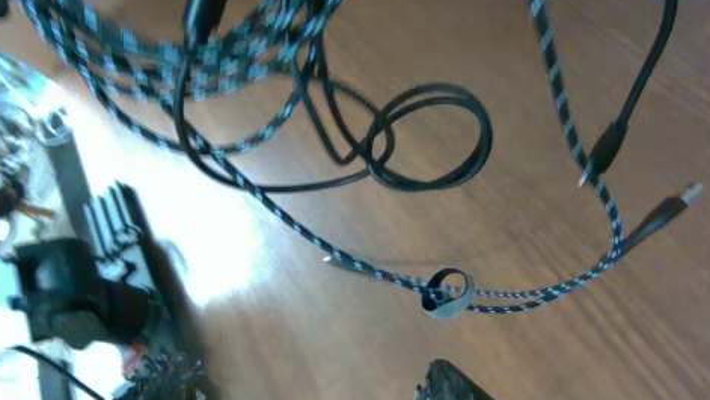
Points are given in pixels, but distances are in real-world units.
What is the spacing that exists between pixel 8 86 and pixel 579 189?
2.71 meters

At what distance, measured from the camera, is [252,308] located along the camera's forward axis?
19.54 inches

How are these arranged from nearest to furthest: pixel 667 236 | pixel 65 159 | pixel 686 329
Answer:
pixel 686 329 < pixel 667 236 < pixel 65 159

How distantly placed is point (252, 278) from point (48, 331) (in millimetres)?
195

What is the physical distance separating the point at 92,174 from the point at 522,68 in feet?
1.89

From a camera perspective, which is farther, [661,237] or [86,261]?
[86,261]

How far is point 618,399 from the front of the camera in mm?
359

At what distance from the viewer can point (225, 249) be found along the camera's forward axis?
0.54m

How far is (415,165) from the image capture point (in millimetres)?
485

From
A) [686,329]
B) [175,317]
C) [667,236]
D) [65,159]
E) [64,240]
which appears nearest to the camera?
[686,329]

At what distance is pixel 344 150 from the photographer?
1.713 feet

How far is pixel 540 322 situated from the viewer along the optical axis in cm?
39.5

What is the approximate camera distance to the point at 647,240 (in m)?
0.39

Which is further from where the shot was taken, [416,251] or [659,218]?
[416,251]

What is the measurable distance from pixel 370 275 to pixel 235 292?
0.495 ft

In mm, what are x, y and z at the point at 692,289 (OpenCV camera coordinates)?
(239, 63, 367)

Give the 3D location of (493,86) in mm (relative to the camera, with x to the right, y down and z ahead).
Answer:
(132, -109, 484)

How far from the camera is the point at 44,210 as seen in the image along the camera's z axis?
206.4 cm

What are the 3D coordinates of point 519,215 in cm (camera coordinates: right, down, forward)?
(13.9, 1.3, 43.1)

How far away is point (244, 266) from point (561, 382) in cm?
31.3

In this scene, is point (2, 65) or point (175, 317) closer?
point (175, 317)

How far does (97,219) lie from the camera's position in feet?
1.99

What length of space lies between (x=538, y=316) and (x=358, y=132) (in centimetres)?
25.0
